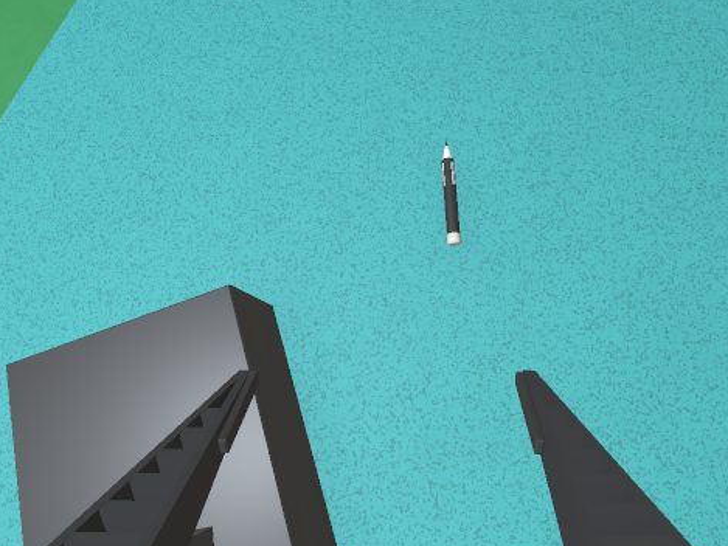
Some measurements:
In this photo, of the pen at (450, 199) and the box at (140, 400), the more distant one is the pen.
By my estimate, the spot at pixel (461, 445) is 35.8 cm from the camera.
In the real scene, the box at (140, 400) and the pen at (450, 199) are separated by 24.7 cm, point to point.
The spot at pixel (255, 424) appears at a camera distance of 30.5 cm.
